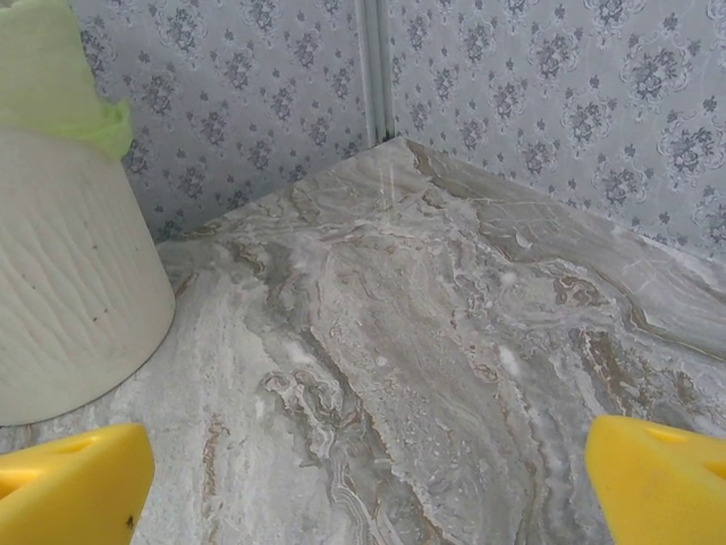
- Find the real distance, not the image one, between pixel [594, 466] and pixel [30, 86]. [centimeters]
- approx 36.1 cm
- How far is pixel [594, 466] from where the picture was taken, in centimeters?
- About 9.1 cm.
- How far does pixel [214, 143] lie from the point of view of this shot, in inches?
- It's about 25.6 in away.
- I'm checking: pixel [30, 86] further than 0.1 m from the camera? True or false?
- true
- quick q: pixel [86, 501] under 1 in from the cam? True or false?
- false
